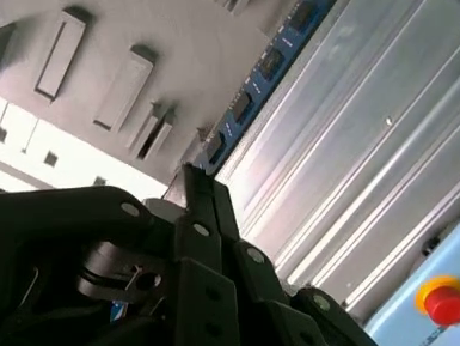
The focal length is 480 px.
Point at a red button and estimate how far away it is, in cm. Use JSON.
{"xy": [447, 305], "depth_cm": 34.1}
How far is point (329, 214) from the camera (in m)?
0.370
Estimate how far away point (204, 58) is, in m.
0.307
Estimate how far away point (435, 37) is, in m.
0.302
